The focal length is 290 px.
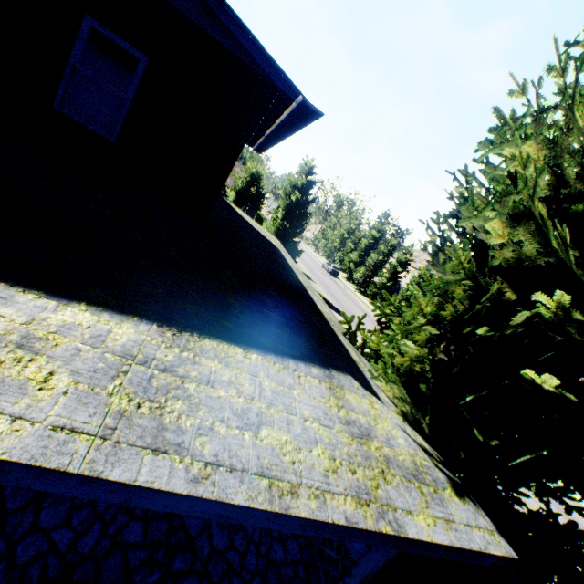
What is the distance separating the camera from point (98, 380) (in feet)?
8.02

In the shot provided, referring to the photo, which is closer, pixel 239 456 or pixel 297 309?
pixel 239 456

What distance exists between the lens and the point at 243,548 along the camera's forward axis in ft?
16.2

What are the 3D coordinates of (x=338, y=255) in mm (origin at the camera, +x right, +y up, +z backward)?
(9531, 7310, -59219)

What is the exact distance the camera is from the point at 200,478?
231 centimetres

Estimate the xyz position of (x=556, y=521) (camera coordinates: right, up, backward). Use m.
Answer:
(5.03, -4.37, -5.55)

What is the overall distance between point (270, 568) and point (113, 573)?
244 centimetres

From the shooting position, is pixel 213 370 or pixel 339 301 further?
pixel 339 301

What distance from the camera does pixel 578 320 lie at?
478cm

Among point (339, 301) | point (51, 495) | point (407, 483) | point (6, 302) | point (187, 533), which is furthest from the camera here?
point (339, 301)

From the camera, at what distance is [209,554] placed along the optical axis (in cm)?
460

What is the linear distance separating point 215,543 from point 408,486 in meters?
3.40

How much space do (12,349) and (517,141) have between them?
569 centimetres

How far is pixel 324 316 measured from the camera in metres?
8.13

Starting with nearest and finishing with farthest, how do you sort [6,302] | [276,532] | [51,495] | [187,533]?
1. [6,302]
2. [51,495]
3. [187,533]
4. [276,532]

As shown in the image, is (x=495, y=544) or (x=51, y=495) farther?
(x=51, y=495)

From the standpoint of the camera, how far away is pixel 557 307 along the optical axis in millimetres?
3580

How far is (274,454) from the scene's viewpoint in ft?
9.38

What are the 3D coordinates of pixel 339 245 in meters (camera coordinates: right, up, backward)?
(10.57, 10.37, -64.44)

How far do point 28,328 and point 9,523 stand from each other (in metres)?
3.22

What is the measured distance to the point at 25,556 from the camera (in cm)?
354

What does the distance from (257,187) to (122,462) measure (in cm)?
3294

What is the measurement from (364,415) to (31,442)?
12.0ft
